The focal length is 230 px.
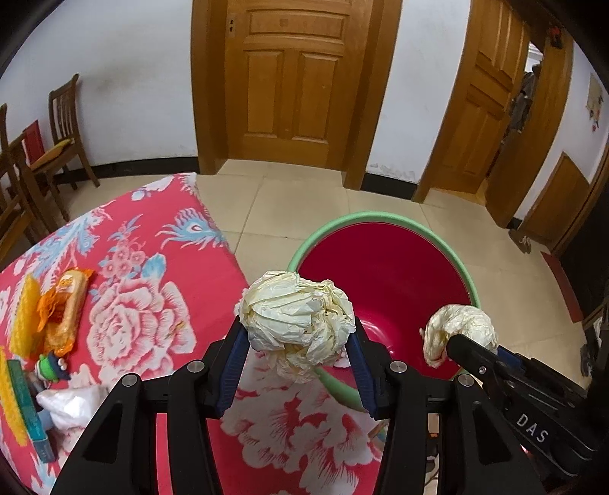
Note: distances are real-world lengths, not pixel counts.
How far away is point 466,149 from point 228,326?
1.911 m

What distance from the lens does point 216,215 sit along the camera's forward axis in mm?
1090

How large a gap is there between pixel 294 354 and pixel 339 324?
0.026 meters

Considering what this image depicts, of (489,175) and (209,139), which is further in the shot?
(489,175)

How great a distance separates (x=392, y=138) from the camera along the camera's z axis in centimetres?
105.8

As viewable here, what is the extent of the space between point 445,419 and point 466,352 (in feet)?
0.297

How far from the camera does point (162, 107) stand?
38.04 inches

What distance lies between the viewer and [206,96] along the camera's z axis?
0.943 metres

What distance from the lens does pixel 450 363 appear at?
213 mm

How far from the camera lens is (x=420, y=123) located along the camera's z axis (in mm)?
966

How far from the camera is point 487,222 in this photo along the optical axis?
53.87 inches

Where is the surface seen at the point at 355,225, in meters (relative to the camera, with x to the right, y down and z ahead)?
(0.076, -0.047, 0.308)

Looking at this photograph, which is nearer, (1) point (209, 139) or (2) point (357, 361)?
(2) point (357, 361)

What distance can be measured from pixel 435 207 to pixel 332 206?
2.436 feet

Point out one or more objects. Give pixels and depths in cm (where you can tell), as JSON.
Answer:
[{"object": "orange snack wrapper", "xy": [65, 305]}, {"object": "teal box", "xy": [27, 415]}, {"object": "clear bag", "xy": [72, 404]}, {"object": "red floral cloth", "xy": [129, 312], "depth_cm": 16.8}, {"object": "crumpled cream paper ball", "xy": [297, 316], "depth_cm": 9.4}]

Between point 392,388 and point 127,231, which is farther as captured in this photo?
point 127,231

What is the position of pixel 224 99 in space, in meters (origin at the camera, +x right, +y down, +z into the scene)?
(-0.452, -0.974, 1.119)

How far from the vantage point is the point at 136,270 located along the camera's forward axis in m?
0.199
